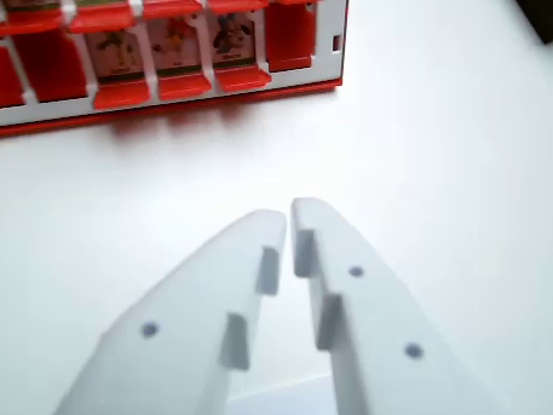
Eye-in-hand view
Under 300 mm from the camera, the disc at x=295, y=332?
I can't spot any disc.
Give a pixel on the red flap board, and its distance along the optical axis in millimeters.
x=332, y=12, 222 mm
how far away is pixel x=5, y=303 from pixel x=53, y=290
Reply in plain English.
Around 23 mm, point to point.
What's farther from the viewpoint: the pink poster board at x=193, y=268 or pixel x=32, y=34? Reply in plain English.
I can't find the pink poster board in this picture.
